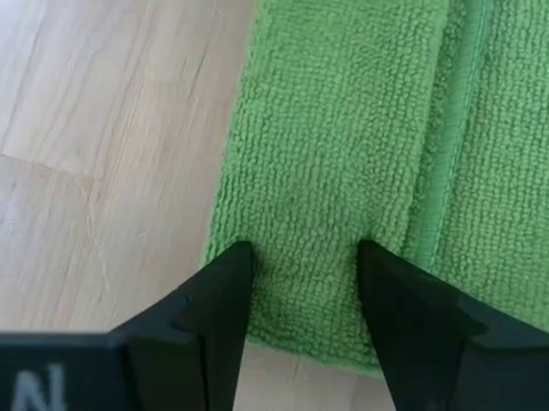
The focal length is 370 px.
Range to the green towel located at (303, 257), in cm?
Roughly 10.6 cm from the viewpoint.
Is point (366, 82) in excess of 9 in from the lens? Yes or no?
No
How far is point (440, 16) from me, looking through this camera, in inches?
I'd say 4.5 in.
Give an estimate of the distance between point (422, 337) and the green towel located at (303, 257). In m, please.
Somewhere around 0.041 m.
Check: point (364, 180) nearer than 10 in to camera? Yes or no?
Yes
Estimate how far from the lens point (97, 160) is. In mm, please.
Somewhere near 107 mm.
